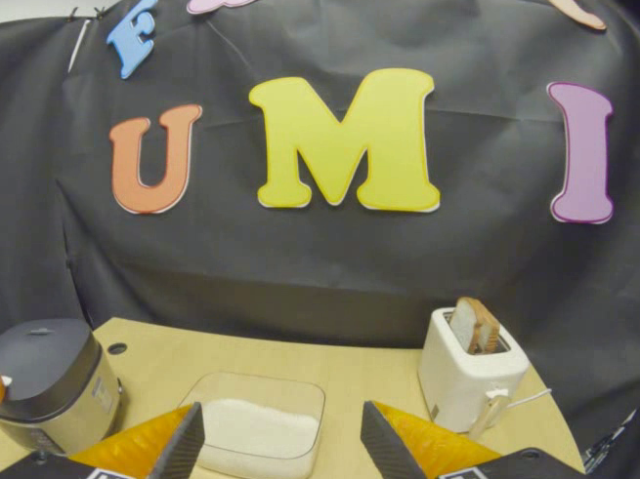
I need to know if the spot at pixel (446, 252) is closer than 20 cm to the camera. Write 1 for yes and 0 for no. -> 0
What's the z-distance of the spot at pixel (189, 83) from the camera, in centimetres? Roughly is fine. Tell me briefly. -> The depth of the spot at pixel (189, 83) is 67 cm.
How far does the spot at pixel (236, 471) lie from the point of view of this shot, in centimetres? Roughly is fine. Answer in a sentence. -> The camera is separated from the spot at pixel (236, 471) by 31 cm.
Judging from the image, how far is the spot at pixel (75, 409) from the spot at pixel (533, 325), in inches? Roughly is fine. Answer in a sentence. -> Measured point to point, the spot at pixel (75, 409) and the spot at pixel (533, 325) are 34 in apart.
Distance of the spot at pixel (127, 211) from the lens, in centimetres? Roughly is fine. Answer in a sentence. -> Relative to the camera, the spot at pixel (127, 211) sits at a depth of 78 cm.
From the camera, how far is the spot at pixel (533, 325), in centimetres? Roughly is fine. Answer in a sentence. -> The distance from the camera to the spot at pixel (533, 325) is 57 cm.
